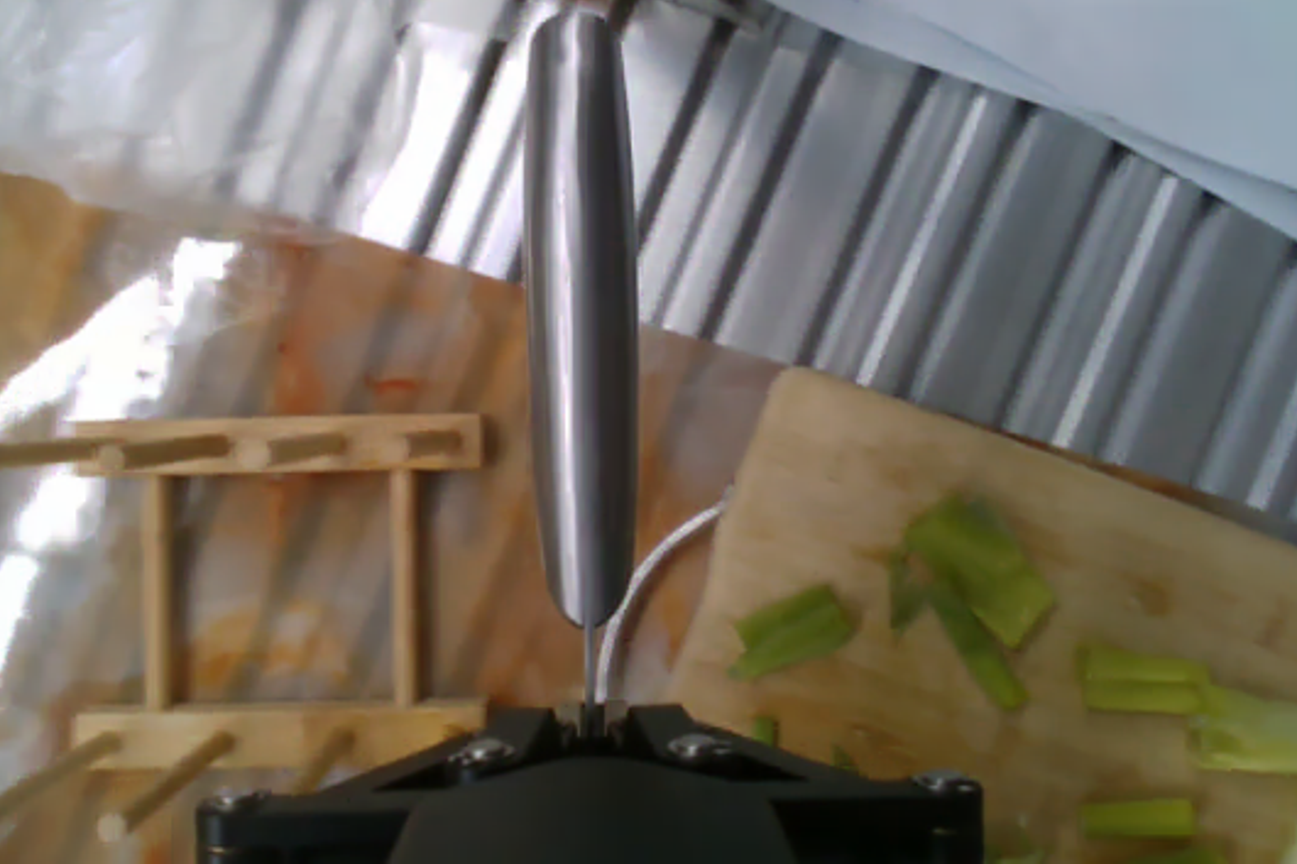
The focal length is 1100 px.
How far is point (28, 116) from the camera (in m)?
0.357
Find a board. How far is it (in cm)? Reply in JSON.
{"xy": [1178, 586], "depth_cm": 41.2}
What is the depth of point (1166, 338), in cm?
43.0
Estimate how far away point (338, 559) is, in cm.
43.5
